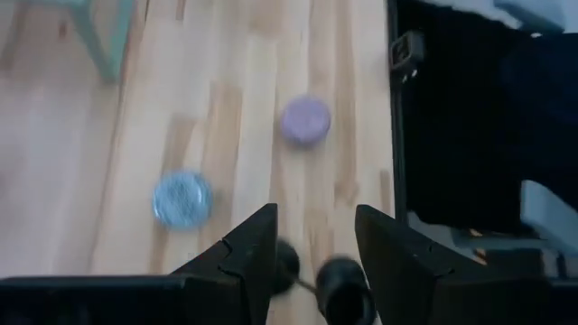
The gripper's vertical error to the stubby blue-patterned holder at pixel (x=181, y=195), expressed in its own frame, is 9 cm down.
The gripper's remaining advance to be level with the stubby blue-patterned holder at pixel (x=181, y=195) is 19 cm.
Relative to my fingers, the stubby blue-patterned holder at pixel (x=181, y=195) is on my left.
